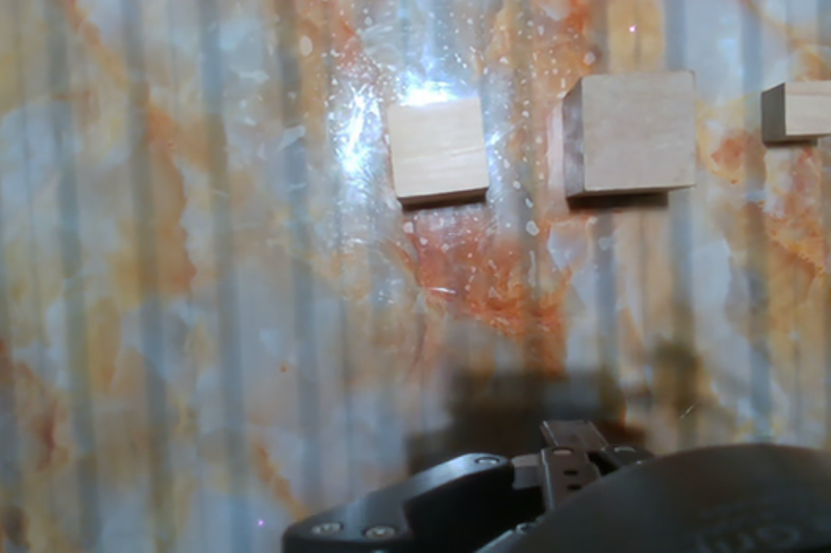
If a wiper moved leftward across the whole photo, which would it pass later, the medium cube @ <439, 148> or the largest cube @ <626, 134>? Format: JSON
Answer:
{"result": "the medium cube"}
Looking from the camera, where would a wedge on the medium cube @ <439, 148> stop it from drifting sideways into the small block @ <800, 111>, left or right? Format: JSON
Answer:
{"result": "right"}
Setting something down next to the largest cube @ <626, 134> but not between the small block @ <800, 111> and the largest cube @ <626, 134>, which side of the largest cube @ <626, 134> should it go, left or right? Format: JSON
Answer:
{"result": "left"}
